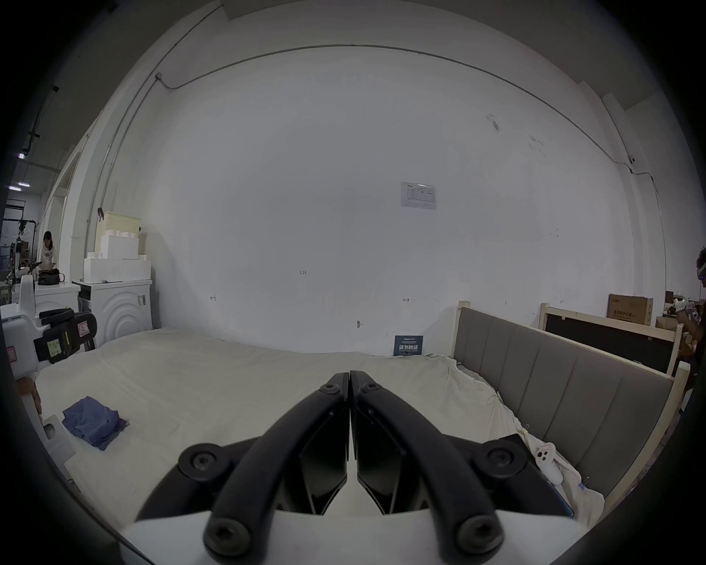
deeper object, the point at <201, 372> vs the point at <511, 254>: the point at <511, 254>
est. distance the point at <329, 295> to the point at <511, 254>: 126.3 cm
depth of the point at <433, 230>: 118.0 cm
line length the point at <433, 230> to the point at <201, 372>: 142.7 cm
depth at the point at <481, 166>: 115.2 cm
